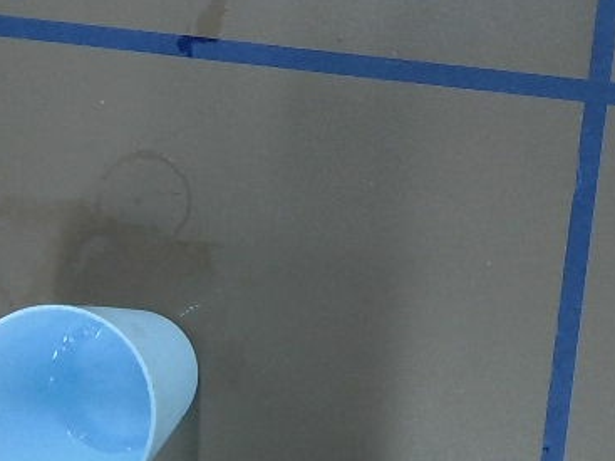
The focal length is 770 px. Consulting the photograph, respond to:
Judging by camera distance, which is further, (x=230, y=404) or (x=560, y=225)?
(x=230, y=404)

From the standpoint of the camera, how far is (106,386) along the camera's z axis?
0.362 metres

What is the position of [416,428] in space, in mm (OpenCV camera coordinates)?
(49, 89, 348)

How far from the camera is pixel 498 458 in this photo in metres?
0.343

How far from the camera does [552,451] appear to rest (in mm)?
339

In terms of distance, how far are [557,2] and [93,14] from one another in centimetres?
21.3

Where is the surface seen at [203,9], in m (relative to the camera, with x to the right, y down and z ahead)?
(-0.048, -0.102, 0.359)

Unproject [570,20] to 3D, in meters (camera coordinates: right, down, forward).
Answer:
(0.117, -0.093, 0.332)

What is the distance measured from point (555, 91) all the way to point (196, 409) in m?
0.218

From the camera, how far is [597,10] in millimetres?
330

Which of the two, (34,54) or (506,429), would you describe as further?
(34,54)

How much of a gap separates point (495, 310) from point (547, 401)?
0.046m

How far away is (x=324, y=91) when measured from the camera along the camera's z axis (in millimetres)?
351

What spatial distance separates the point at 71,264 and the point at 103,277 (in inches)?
0.64

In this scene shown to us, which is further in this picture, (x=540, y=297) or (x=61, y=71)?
(x=61, y=71)

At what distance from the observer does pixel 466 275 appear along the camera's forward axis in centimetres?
34.3

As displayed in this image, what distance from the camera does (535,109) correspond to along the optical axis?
0.336 meters

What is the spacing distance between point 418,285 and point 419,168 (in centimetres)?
5.3

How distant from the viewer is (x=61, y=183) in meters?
0.372

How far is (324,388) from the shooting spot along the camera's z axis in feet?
1.164
